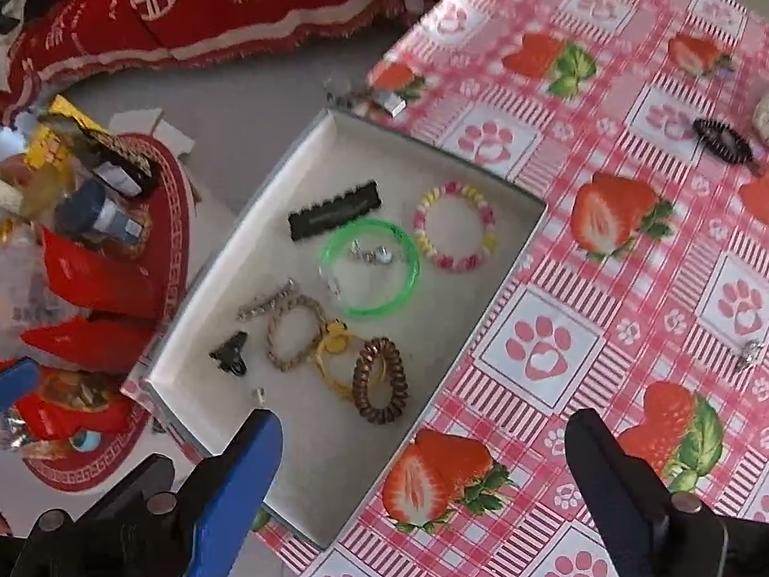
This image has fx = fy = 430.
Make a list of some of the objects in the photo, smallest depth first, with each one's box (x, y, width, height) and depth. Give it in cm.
- brown spiral hair tie: [352, 337, 56, 87], 30.0 cm
- black hair clip: [693, 118, 61, 47], 30.2 cm
- black hair clip: [209, 331, 39, 46], 31.6 cm
- yellow hair tie: [313, 320, 73, 81], 31.7 cm
- pink yellow beaded bracelet: [413, 181, 84, 91], 32.5 cm
- white tray: [144, 111, 401, 436], 33.5 cm
- green bracelet: [320, 218, 100, 100], 33.7 cm
- black hair clip: [288, 181, 93, 61], 34.3 cm

